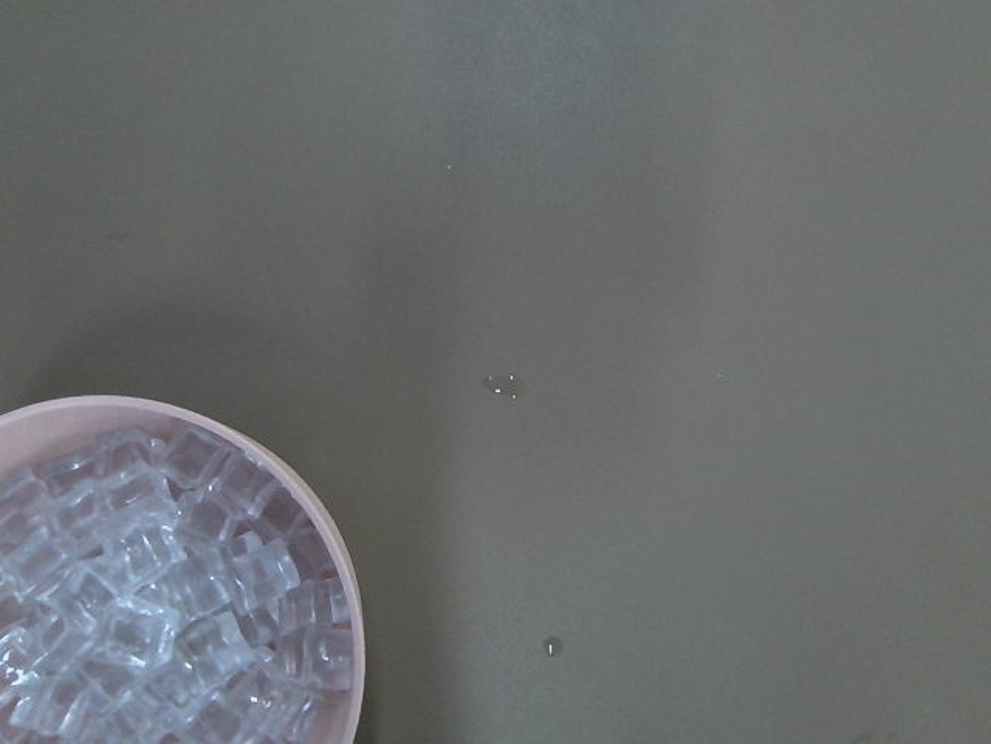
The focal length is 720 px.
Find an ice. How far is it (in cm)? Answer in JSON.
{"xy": [191, 458], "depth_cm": 31.1}
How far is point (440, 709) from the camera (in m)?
0.364
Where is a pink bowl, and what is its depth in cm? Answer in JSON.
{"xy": [39, 433], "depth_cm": 29.7}
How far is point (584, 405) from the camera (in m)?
0.369
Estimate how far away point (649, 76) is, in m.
0.374
